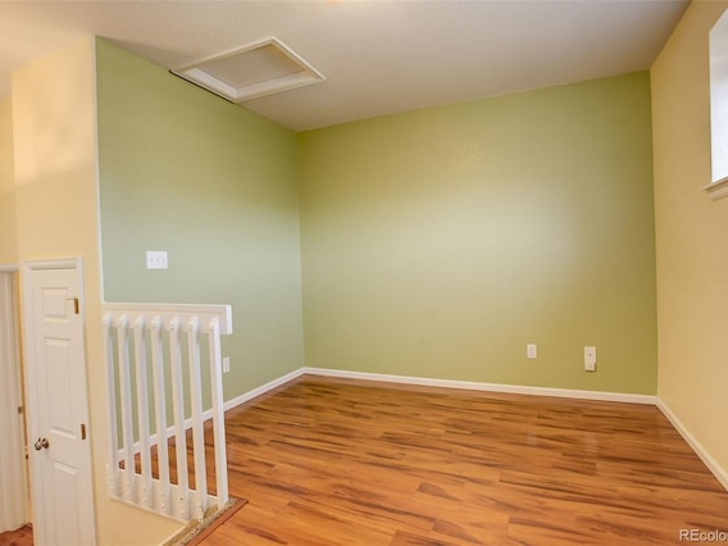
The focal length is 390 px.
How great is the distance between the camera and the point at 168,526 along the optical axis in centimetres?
196

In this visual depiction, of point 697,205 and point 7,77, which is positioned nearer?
point 697,205

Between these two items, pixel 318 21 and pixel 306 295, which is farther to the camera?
pixel 306 295

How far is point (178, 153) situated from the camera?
269cm

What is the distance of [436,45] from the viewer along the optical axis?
2.44 metres

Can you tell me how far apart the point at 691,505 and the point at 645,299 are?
60.3 inches

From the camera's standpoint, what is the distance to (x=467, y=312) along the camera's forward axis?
339 cm

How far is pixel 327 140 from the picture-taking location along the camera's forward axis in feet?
12.7

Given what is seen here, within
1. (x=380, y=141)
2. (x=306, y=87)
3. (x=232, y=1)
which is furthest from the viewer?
(x=380, y=141)

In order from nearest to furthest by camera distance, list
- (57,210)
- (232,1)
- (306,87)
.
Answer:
(232,1), (57,210), (306,87)

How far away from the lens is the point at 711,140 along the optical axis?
195 cm

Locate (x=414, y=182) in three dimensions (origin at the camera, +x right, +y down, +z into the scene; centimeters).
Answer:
(45, -81, 354)

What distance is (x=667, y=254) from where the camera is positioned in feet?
8.66

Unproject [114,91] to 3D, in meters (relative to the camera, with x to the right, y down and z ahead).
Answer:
(-1.48, -1.07, 2.28)

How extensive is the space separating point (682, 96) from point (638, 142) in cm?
62

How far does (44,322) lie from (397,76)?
2890 millimetres

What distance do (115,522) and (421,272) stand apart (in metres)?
2.75

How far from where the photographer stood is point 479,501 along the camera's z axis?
1836mm

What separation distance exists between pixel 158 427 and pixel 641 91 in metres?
3.78

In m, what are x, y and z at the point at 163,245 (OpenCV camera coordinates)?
(-1.34, -0.18, 2.57)

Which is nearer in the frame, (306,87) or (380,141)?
(306,87)

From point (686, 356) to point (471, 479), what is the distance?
1.50 meters

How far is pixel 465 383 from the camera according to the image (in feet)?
11.2
